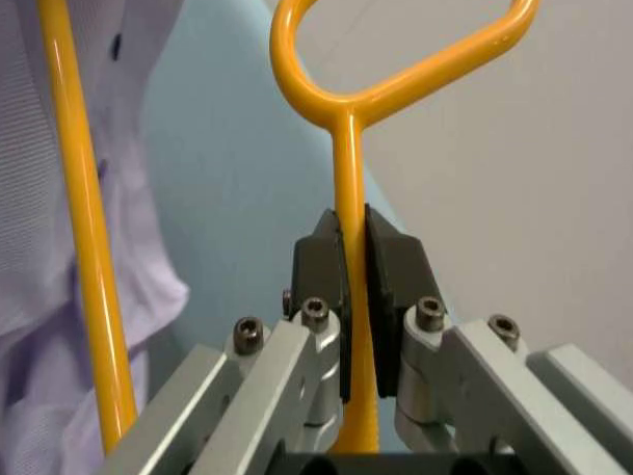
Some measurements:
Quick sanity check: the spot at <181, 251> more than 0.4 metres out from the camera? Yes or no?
Yes.

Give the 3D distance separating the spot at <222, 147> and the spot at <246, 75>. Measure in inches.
It's about 3.7 inches.

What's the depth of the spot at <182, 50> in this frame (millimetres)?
The camera is 565 millimetres from the spot at <182, 50>.

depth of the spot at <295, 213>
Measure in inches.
The depth is 20.8 inches.

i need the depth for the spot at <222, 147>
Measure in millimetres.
Depth: 552 millimetres.

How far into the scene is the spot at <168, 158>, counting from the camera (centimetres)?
Estimated at 57.6 centimetres.

